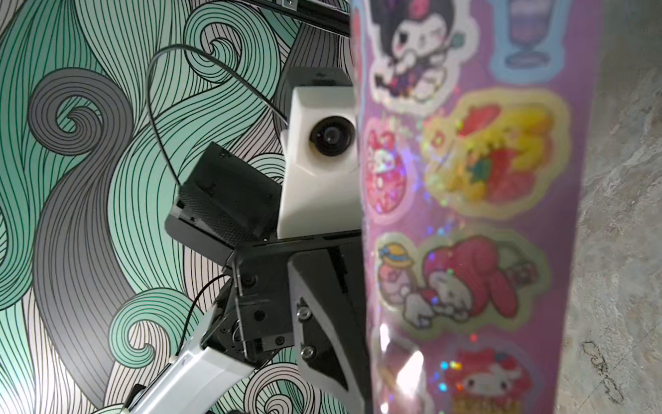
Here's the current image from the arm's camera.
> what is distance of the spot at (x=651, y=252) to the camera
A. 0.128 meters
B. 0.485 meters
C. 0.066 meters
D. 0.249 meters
D
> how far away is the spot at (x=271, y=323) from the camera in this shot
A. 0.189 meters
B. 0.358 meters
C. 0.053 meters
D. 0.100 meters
A
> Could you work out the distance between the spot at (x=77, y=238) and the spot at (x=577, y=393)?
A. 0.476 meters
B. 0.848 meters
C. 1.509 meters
B
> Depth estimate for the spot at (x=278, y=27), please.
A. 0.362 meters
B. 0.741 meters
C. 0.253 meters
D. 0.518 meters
B
